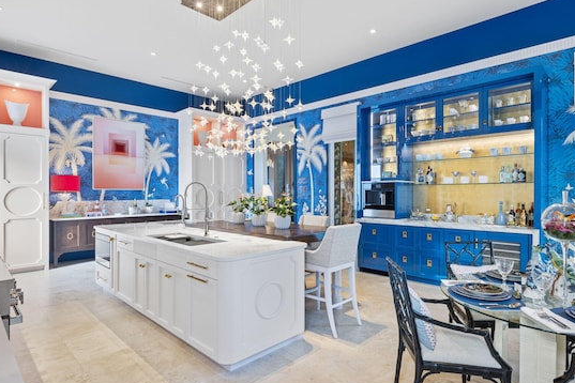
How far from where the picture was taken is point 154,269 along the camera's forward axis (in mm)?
3052

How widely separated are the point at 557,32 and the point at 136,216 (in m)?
6.83

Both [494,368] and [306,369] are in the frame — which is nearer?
[494,368]

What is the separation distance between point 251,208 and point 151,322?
1696mm

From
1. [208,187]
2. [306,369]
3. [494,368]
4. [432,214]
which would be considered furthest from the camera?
[208,187]

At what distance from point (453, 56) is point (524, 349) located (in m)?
4.16

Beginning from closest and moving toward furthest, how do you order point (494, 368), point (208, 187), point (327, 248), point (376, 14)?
point (494, 368) → point (327, 248) → point (376, 14) → point (208, 187)

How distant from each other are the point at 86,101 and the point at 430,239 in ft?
20.9

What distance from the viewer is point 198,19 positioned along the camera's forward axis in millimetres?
4487

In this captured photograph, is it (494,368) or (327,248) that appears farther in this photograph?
(327,248)

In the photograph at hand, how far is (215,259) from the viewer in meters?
2.32

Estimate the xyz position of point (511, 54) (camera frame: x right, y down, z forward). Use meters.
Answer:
(2.81, -1.72, 4.13)

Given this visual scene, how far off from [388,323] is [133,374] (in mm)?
2274

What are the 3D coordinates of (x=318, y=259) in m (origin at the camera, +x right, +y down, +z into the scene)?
(0.30, 0.64, 3.12)

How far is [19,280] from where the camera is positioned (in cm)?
480

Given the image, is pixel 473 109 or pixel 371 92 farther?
pixel 371 92

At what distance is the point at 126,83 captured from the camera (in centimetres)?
683

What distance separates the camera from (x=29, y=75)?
544 centimetres

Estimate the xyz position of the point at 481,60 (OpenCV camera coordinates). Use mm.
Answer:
(2564, -1730, 4366)

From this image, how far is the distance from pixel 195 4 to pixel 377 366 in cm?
416

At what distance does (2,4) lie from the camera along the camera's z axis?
4184 millimetres

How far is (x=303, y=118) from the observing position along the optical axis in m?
6.82

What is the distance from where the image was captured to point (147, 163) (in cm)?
708
